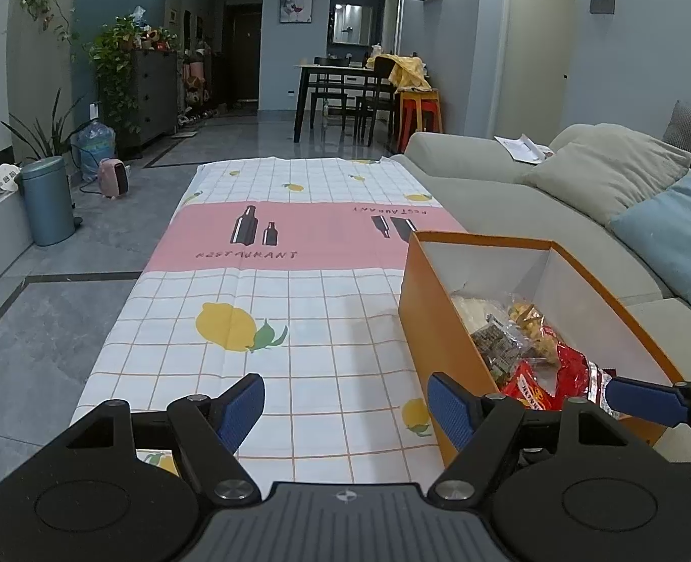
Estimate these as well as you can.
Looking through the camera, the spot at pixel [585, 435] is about 76 millimeters away.
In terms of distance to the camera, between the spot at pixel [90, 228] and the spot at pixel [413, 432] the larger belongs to the spot at pixel [90, 228].
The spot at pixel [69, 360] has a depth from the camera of 819 millimeters.
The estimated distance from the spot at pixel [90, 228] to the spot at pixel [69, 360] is 963 millimeters.
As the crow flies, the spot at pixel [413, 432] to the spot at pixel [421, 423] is 13 millimeters.
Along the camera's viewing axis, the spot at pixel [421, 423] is 328 millimeters out.
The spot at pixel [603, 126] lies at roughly 967 millimeters from the camera.
